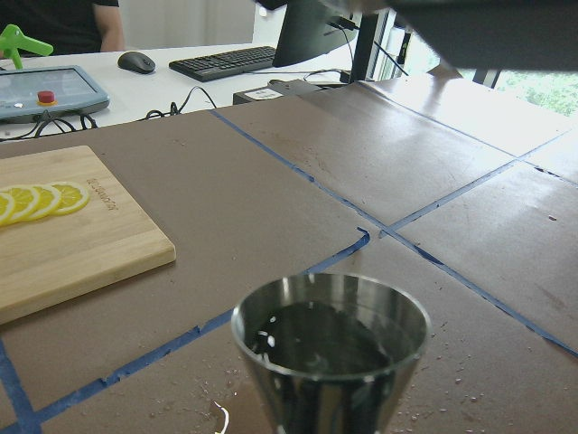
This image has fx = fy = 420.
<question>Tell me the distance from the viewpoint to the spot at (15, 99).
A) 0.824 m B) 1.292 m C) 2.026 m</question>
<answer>A</answer>
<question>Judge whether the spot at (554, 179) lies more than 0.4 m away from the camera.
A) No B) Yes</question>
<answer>B</answer>
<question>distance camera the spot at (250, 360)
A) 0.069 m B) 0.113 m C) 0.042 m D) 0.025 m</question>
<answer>B</answer>
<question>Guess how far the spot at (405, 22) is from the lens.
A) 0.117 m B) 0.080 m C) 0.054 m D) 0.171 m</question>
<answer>D</answer>
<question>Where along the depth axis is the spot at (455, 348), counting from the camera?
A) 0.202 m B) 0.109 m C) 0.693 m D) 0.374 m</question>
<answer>D</answer>
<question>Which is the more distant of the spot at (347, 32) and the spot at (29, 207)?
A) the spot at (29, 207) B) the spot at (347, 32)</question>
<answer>B</answer>
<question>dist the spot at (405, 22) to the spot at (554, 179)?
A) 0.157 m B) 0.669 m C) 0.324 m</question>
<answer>B</answer>
